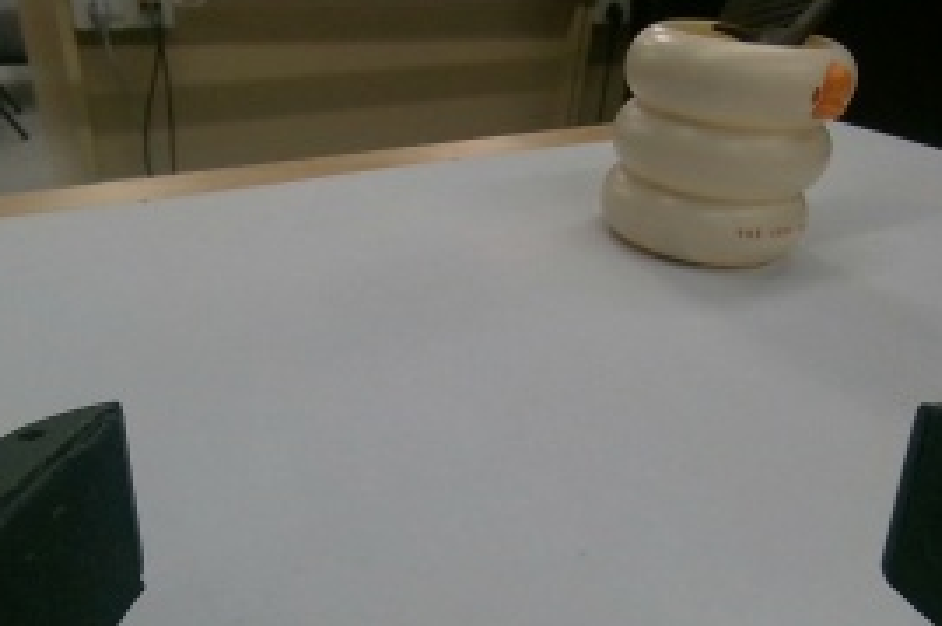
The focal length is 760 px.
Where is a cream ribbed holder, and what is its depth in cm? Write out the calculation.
Pixel: (723, 141)
Opposite edges: (704, 264), (746, 44)
Size in pixels = √((746 - 704)² + (264 - 44)²) = 224 px
Actual size ≈ 9.6 cm
Distance from the camera = focal length · actual size / size in pixels = 760 · 9.6 / 224 = 32.6 cm
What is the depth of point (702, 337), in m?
0.31
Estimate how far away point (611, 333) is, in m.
0.31
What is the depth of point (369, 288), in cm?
33.3
